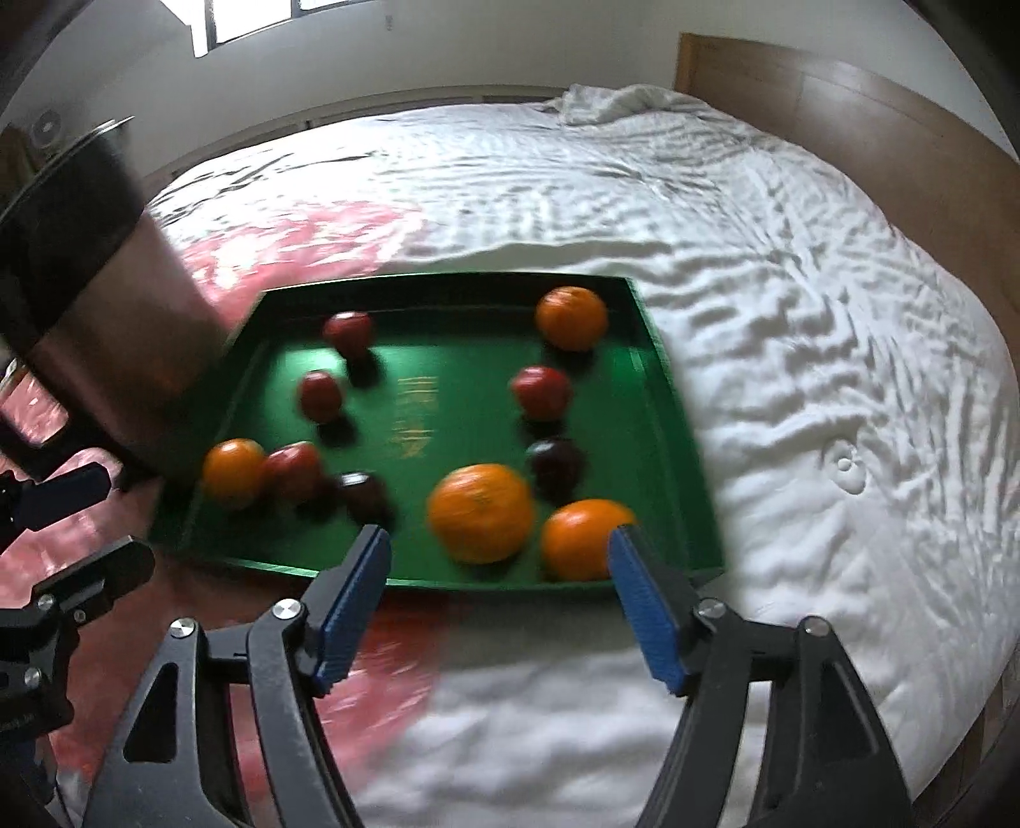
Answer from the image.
Question: Rotating the image by a full turn, which half holds the red apple, left or right?
Answer: left

Question: Moving the red apple away from the photo's centre by pulling: which side is the puller on, left or right?
Answer: left

